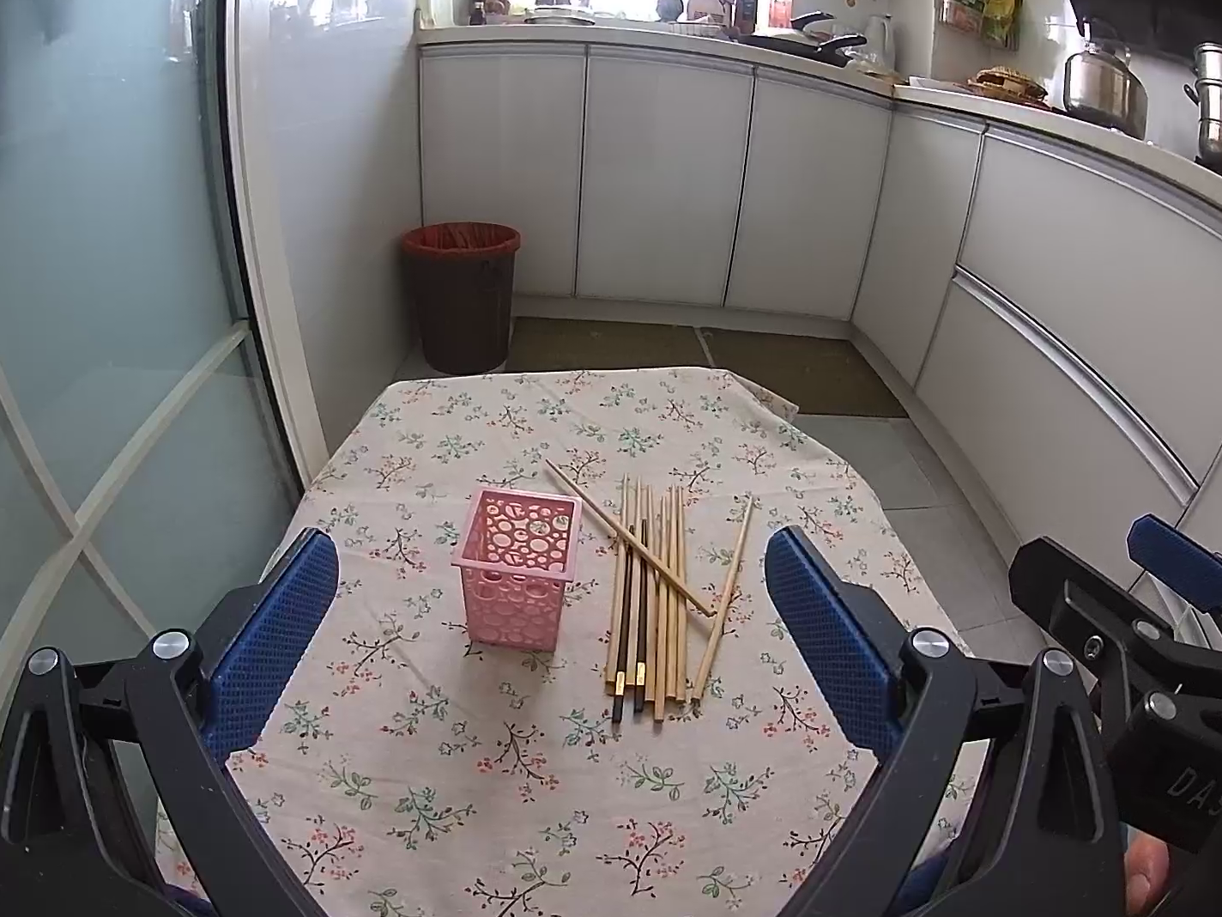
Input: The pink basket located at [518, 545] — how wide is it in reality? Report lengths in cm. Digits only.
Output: 7.6
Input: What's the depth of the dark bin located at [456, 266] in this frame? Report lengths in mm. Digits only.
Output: 1047
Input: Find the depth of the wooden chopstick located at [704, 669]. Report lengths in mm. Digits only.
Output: 347
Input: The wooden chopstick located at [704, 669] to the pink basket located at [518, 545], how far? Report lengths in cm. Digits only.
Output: 17.4
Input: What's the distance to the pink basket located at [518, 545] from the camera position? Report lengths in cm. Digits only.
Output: 39.7
